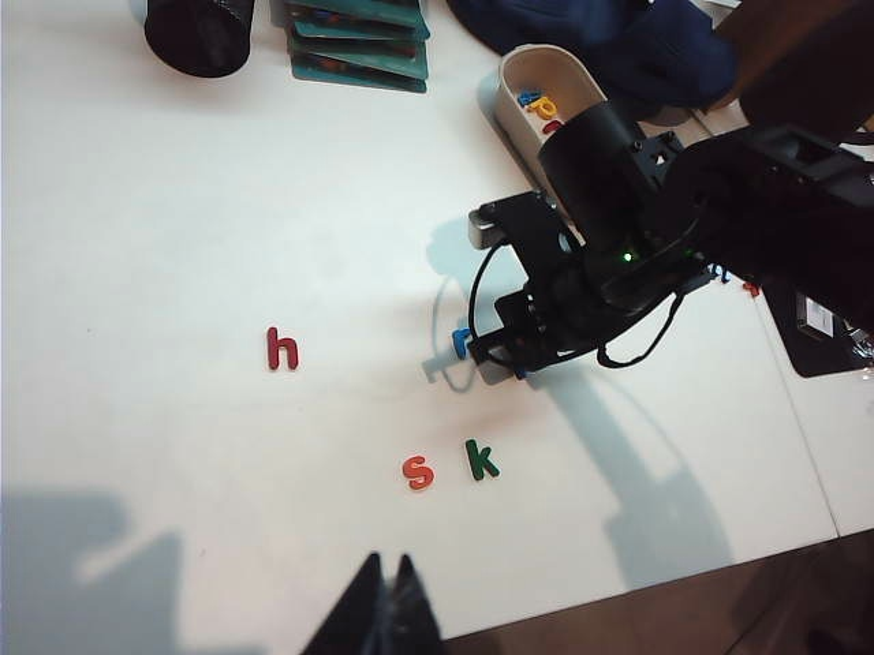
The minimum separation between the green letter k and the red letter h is 0.143 m.
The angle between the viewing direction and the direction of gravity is 30°.
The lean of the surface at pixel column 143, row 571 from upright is 90°.
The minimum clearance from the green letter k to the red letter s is 0.032 m.
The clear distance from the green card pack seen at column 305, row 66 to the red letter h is 0.246 m.
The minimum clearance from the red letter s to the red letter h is 0.108 m.
